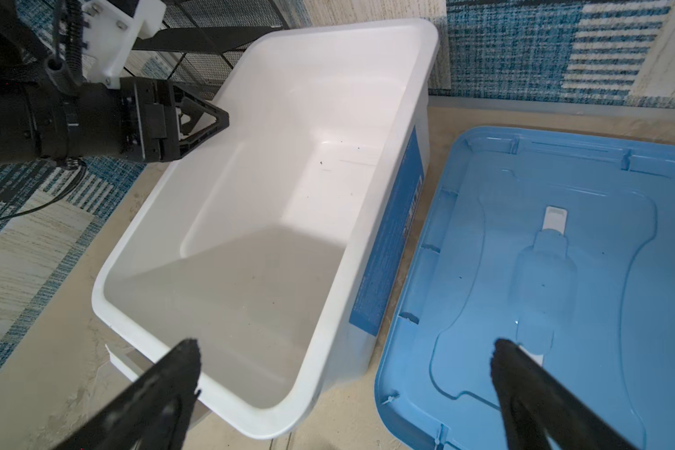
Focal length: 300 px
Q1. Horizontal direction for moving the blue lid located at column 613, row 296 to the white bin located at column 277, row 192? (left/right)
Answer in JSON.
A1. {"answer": "left"}

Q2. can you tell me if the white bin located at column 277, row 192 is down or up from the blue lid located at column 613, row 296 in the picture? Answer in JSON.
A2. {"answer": "up"}

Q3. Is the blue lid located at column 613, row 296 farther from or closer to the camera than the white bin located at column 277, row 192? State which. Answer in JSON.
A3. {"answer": "closer"}

